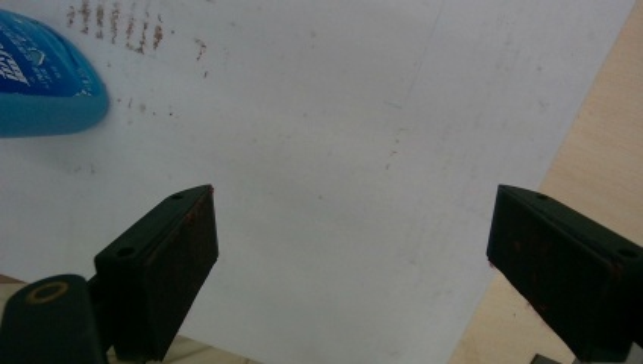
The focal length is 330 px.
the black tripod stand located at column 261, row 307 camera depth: not in view
